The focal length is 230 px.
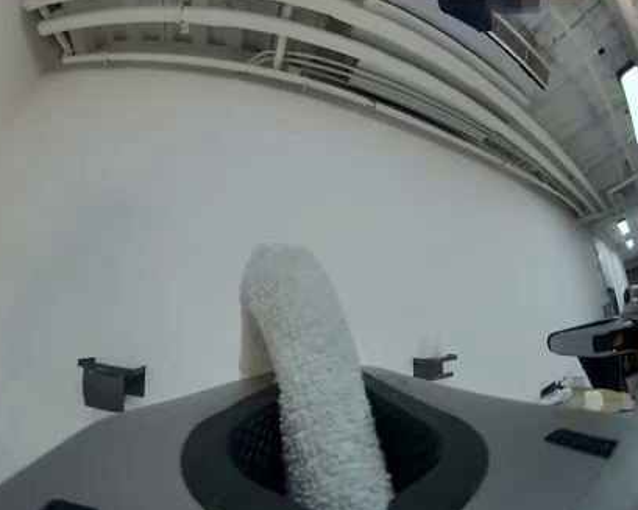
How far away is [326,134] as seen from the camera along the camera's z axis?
1233 mm

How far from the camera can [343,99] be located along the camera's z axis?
1.42 meters

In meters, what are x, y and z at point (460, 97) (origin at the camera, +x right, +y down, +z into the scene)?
(0.944, -1.057, 1.240)

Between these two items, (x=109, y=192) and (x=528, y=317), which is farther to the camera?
(x=528, y=317)

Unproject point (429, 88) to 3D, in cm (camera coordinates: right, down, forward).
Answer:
(69.7, -106.1, 121.0)

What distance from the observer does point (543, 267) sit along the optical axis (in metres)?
1.60

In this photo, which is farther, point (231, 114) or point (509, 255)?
point (509, 255)

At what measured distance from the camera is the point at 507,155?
1.84 meters

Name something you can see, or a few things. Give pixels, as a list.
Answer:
- cloth (304, 357)

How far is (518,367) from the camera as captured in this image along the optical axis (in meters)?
1.12

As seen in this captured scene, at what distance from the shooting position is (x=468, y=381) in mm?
974

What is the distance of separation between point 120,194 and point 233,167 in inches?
19.31

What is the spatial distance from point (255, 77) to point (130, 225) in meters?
1.16

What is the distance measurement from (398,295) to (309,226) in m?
0.50

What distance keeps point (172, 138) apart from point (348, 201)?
899 millimetres

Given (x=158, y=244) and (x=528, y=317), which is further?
(x=528, y=317)

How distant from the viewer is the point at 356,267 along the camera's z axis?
1002 millimetres

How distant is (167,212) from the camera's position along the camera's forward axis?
82.4cm
